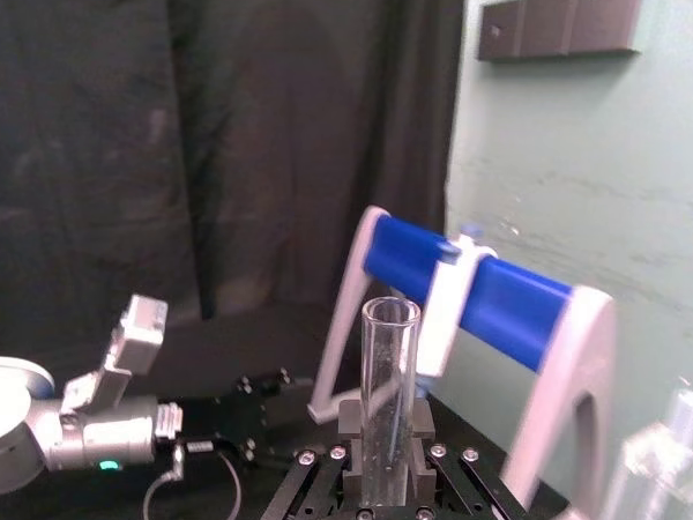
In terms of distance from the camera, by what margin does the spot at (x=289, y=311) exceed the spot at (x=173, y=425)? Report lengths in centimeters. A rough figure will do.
~48 cm
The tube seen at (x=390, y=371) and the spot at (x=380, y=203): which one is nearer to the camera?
the tube seen at (x=390, y=371)
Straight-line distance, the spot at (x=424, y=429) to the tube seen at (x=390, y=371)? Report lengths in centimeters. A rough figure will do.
~3 cm
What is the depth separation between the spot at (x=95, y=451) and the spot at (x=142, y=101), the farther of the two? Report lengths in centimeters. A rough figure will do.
~29 cm
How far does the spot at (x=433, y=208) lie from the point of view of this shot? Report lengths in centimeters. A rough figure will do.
~89 cm
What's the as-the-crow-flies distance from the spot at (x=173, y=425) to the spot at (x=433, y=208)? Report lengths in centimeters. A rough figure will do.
~64 cm
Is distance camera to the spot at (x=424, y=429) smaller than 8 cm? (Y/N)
N
